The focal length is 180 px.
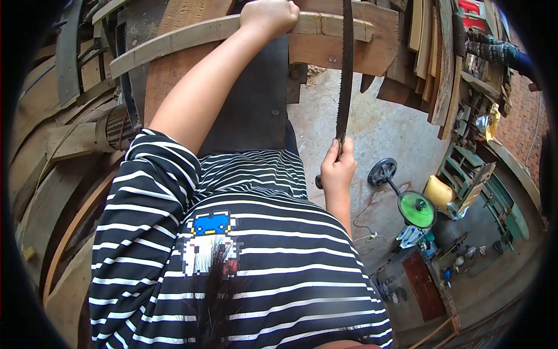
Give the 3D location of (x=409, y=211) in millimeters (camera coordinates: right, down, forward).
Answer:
(1211, 341, 1340)

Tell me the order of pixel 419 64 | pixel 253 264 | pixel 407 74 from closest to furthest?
pixel 253 264, pixel 419 64, pixel 407 74

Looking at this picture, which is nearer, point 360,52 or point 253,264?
point 253,264

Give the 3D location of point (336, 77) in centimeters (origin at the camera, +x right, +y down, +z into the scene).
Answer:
(39.5, -69.0, 108.5)

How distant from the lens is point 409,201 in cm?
126.5

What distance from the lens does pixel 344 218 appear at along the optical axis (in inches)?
13.88

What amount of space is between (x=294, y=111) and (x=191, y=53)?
1.040 metres

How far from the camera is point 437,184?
1.897 m

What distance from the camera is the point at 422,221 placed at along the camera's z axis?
1.240m

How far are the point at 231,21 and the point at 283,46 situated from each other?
0.436 feet

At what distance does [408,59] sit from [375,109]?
114.9 centimetres

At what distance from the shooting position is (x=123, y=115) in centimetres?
47.9

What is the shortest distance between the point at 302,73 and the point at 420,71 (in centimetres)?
31.8

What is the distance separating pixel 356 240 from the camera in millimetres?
2881

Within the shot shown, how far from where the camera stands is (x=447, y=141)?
1.645 meters

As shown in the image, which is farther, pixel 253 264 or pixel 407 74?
pixel 407 74

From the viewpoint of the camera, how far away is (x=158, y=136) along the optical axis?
148 mm

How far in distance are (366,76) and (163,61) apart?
0.463 metres

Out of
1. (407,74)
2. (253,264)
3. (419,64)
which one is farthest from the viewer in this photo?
(407,74)

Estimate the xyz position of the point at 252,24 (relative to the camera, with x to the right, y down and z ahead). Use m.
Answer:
(-0.045, -0.237, 0.204)

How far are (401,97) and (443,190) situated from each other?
2.503 meters

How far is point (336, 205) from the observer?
1.122 ft
